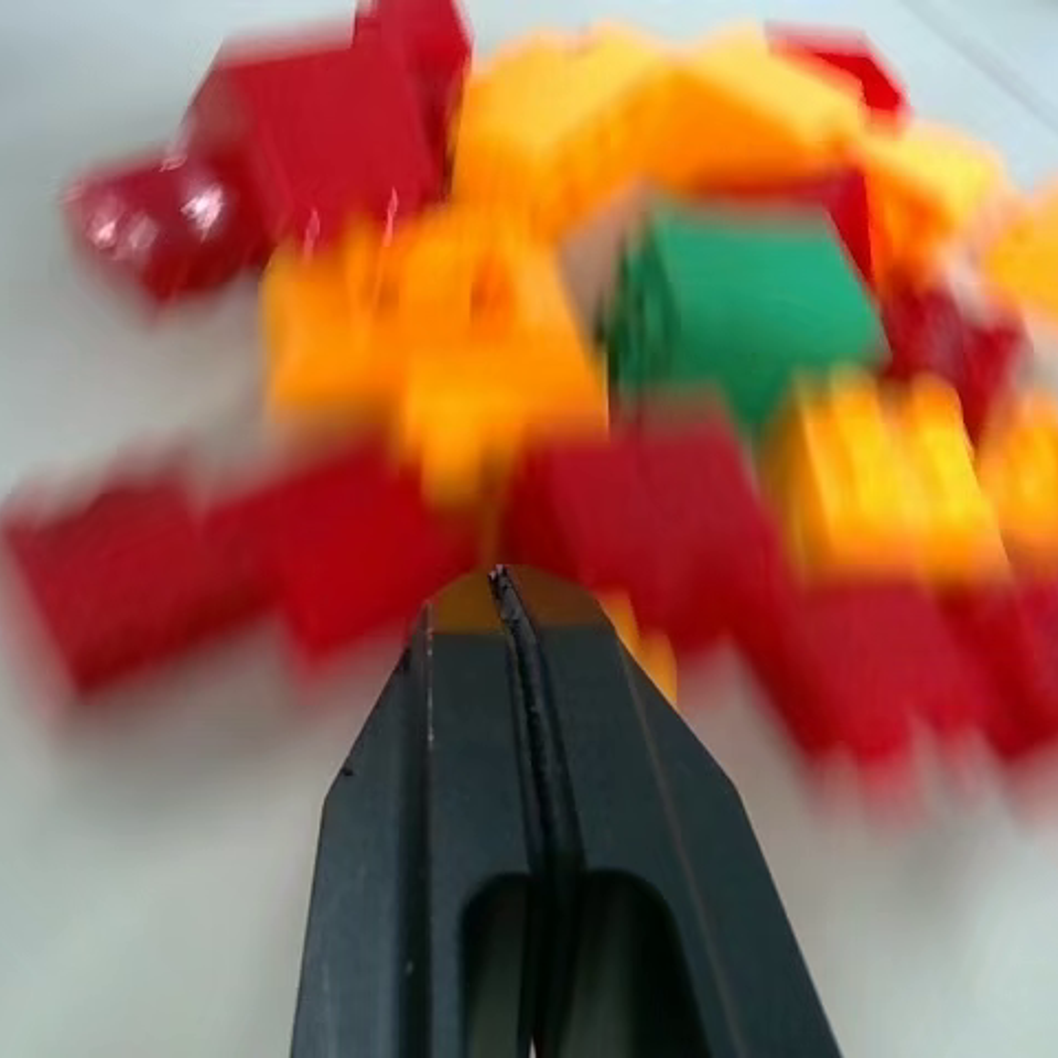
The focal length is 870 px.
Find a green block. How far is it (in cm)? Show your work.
Position in the image: (737, 307)
Opposite edges: (605, 318), (882, 338)
Apparent span = sqrt((882 - 605)^2 + (338 - 318)^2) = 278 px
True span: about 4.6 cm
Depth = focal length * true span / apparent span = 870 * 4.6 / 278 = 14.4 cm
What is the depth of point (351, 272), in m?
0.135
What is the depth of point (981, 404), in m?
0.154
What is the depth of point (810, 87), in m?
0.180
